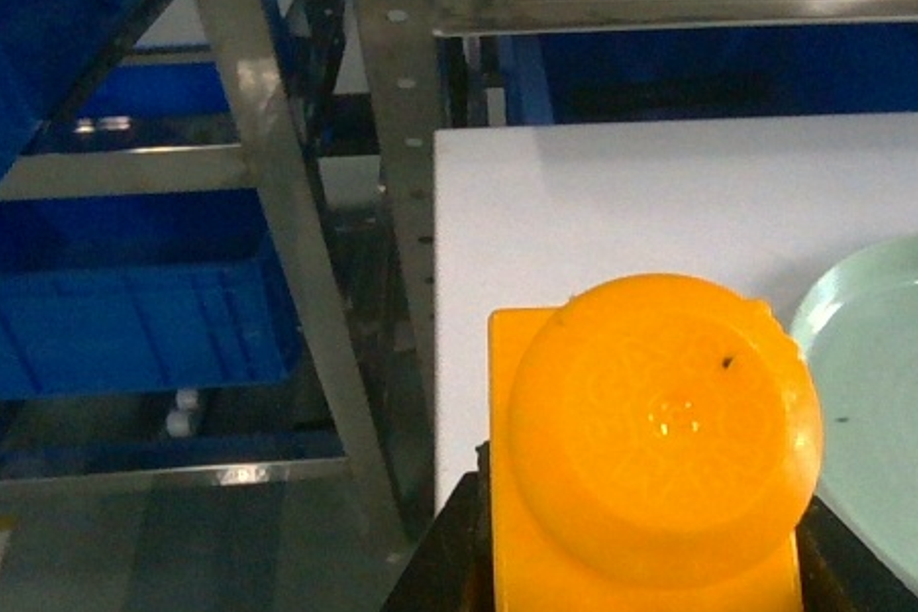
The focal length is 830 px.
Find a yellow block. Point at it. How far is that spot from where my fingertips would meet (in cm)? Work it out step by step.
Where the fingertips would meet: pixel (621, 506), depth ~ 10.0 cm
Yellow block: pixel (657, 425), depth ~ 7.2 cm
Ahead = object depth - fingertip depth = 7.2 - 10.0 = -2.8 cm
Right of the fingertips ~ 0.1 cm
Down from the fingertips ~ -1.3 cm
Straight-line distance = sqrt(ahead**2 + right**2 + down**2) = sqrt((-2.8)**2 + 0.1**2 + (-1.3)**2) = 3.1 cm
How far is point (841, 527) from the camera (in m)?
0.084
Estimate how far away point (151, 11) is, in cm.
69.3
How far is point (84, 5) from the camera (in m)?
0.598
